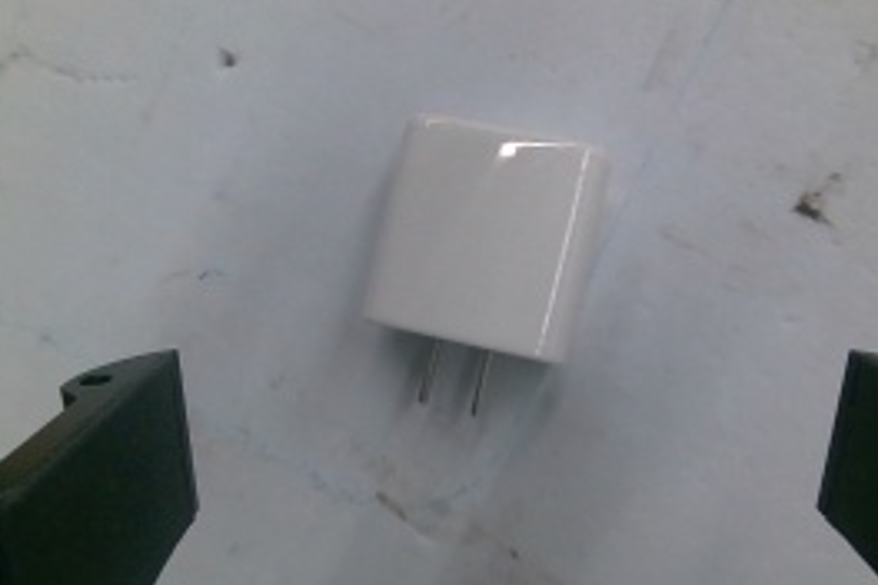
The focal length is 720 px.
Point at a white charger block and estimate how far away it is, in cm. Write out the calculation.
Pixel: (487, 234)
Opposite edges: (467, 343), (509, 131)
Size in the image = √((509 − 467)² + (343 − 131)²) = 216 px
True size ≈ 4.9 cm
Depth = focal length × true size ÷ size in the image = 720 × 4.9 ÷ 216 = 16.3 cm
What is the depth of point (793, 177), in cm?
17.4
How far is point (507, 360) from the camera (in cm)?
18.3
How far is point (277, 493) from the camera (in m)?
0.191
